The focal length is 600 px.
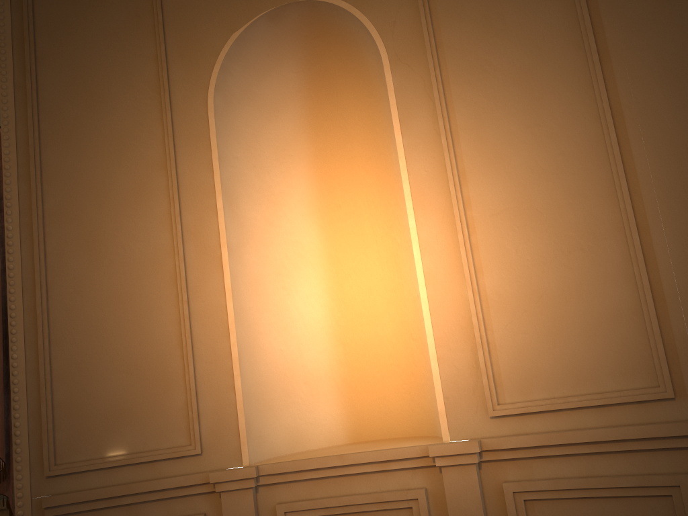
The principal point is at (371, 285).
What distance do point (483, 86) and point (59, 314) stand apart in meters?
2.23

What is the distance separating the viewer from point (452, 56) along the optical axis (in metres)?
2.71

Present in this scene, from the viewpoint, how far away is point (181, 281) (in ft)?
9.46

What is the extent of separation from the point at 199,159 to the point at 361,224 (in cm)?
90

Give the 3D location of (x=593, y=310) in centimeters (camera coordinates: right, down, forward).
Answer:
(87, 10, 232)

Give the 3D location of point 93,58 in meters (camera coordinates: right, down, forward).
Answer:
(-1.44, -1.18, 3.09)

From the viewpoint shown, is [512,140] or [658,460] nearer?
[658,460]

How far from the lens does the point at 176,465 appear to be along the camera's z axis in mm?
2753

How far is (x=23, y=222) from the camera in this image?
9.49 ft

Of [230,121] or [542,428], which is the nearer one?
[542,428]

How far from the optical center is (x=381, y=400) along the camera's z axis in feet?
10.2

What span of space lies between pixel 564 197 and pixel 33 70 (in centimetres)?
267

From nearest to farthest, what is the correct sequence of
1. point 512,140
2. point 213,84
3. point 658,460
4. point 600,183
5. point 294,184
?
point 658,460 < point 600,183 < point 512,140 < point 213,84 < point 294,184

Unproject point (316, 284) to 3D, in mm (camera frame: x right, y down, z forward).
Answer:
(-303, -5, 3259)

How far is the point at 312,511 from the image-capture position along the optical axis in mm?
2653

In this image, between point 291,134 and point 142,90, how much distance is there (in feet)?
2.65

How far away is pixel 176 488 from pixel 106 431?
42cm

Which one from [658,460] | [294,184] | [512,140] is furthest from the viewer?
[294,184]

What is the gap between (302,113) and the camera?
3.42 meters

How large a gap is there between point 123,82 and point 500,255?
6.95 feet

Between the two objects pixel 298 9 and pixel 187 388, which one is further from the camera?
pixel 298 9

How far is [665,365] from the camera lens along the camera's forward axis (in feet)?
7.05

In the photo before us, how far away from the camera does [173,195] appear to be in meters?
2.96
